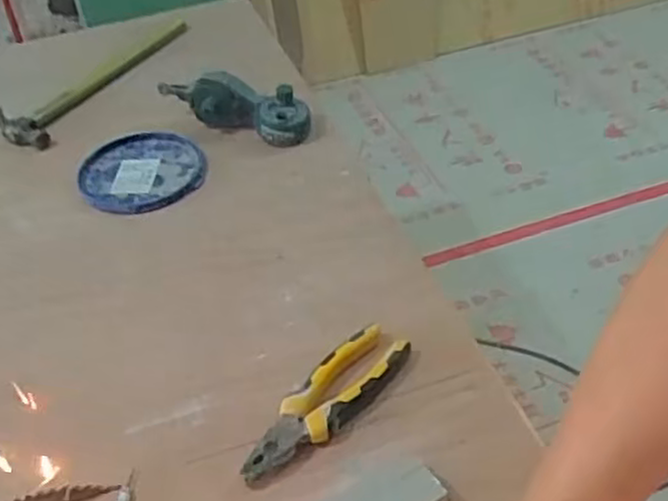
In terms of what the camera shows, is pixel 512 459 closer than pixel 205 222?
Yes

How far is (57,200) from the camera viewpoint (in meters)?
0.901

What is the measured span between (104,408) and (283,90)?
0.456 metres

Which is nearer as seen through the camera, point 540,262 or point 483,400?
point 483,400

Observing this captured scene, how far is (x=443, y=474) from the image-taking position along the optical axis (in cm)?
59.3

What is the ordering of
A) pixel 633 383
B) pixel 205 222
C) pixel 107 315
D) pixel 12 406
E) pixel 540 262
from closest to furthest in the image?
pixel 633 383
pixel 12 406
pixel 107 315
pixel 205 222
pixel 540 262

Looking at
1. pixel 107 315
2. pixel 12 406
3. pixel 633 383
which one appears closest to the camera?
pixel 633 383

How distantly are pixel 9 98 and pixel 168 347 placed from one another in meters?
0.703

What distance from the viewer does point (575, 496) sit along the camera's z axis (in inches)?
15.41

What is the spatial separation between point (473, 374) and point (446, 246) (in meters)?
1.219

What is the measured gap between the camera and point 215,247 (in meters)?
0.815

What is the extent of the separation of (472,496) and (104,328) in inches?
15.47

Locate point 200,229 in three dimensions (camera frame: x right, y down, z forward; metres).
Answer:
(-0.150, -0.023, 0.841)

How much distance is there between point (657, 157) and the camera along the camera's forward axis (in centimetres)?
213.0

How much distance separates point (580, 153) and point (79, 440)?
1.860 metres

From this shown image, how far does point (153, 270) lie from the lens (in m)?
0.800

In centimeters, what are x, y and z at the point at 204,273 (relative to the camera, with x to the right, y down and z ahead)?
(-13.7, 2.4, 78.7)

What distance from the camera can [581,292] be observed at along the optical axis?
173.8 cm

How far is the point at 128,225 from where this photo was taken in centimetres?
85.9

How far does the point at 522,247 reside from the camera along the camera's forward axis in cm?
186.0

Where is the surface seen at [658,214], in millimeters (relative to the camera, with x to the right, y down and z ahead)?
(852, -92, 1934)

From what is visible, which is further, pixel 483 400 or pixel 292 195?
pixel 292 195

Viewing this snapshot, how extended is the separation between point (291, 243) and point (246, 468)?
29.1 centimetres
